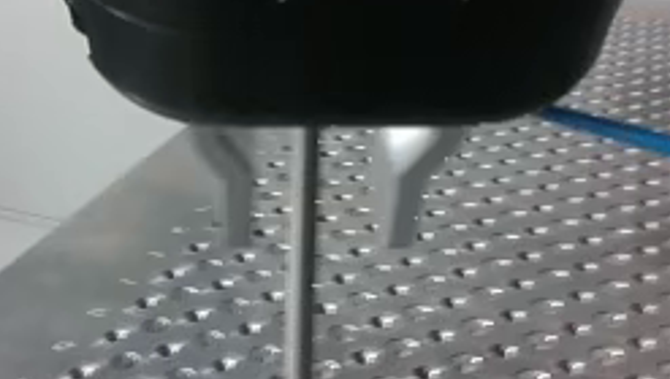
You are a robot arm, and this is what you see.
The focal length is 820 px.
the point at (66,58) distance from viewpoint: 1430 millimetres
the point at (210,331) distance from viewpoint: 275 millimetres
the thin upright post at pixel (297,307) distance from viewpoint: 222 millimetres
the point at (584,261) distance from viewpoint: 320 millimetres
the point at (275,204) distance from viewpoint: 352 millimetres
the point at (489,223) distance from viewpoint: 345 millimetres
